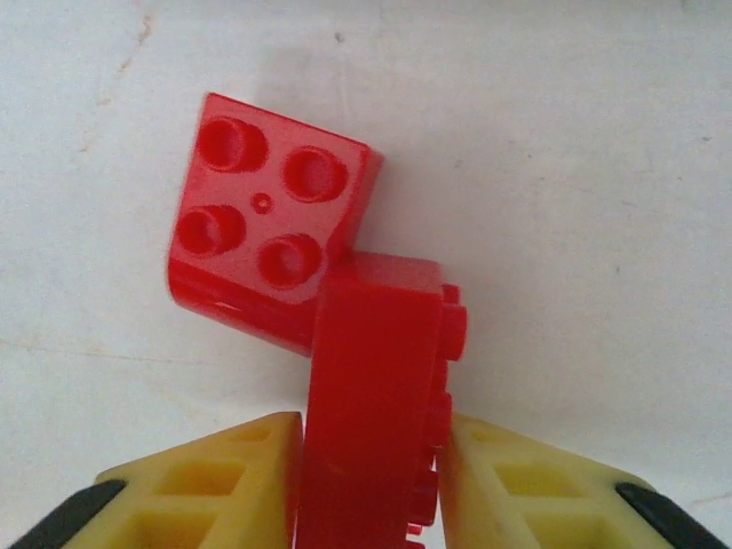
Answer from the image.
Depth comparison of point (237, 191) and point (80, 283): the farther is point (80, 283).
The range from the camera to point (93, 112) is 0.103 m.
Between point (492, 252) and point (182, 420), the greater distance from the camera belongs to point (182, 420).
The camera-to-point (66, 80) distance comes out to 0.103 m.
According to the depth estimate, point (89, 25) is 0.099 m from the camera.
